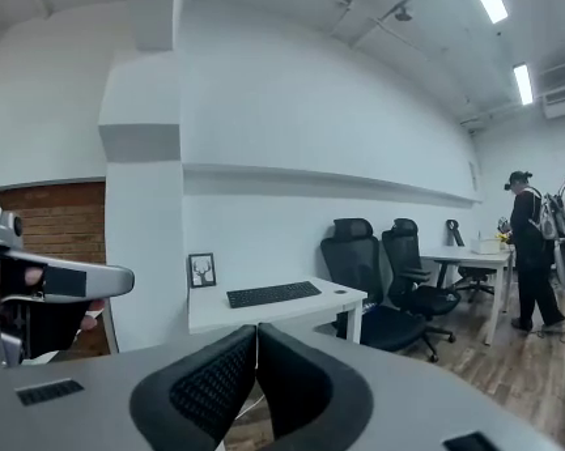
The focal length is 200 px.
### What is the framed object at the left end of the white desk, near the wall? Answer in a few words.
A framed deer picture

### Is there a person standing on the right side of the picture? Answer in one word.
Yes

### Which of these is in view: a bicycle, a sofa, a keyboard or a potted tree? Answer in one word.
Keyboard

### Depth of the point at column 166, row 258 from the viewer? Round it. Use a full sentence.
The point at column 166, row 258 is at a depth of 88 centimetres.

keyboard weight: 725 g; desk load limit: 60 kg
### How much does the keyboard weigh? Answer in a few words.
725 g

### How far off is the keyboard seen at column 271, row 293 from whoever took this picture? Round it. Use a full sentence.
The keyboard seen at column 271, row 293 has a depth from the camera of 89 centimetres.

